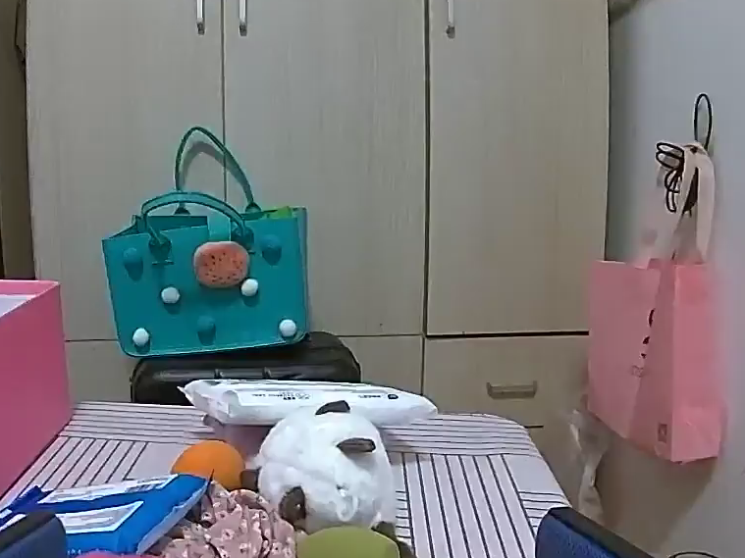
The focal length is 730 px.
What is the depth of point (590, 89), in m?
1.194
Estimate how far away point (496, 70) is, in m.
1.185
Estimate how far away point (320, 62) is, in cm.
118.0
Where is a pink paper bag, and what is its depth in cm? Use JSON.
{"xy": [655, 386], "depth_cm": 91.0}
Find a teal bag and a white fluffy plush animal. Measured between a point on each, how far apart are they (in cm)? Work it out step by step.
Teal bag: at (219, 277), depth ≈ 107.5 cm
White fluffy plush animal: at (322, 462), depth ≈ 37.5 cm
Gap in the image plane ≈ 20.9 cm
Depth gap = 107.5 - 37.5 = 70.0 cm
Distance = sqrt(gap in the image plane^2 + depth gap^2) = sqrt(20.9^2 + 70.0^2) = 73.1 cm
